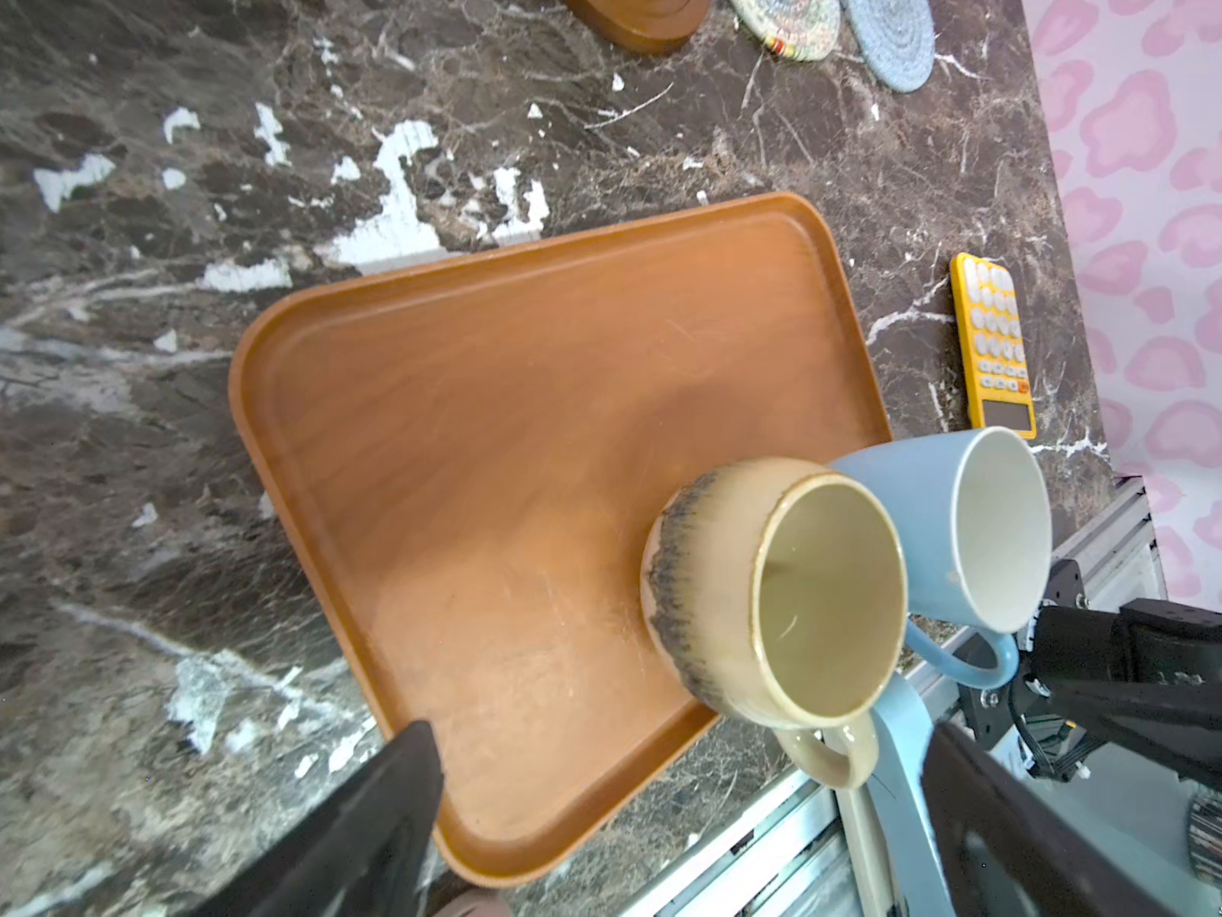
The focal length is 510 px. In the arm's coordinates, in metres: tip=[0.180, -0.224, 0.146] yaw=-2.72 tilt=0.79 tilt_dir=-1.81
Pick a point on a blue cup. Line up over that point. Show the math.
Blue cup: pixel (994, 536)
Spot straight below the gripper: (493, 631)
Error right in the image ~ 0.218 m
Error up in the image ~ 0.034 m
Image right, in the arm's axes = (cos(yaw), sin(yaw)) = (cos(-2.72), sin(-2.72)) = (-0.912, -0.409)
Image up, in the arm's axes = (-sin(yaw), cos(yaw)) = (0.409, -0.912)
Move = error right * image right + error up * image up = 0.218 * (-0.912, -0.409) + 0.034 * (0.409, -0.912) = (-0.185, -0.120) m
Target = tip + move = (0.180, -0.224) + (-0.185, -0.120) = (-0.005, -0.344) m
Length of the move = sqrt((-0.185)**2 + (-0.120)**2) = 0.221 m
Lined up before the move (within 0.02 m)? 0.221 >= 0.02, so no
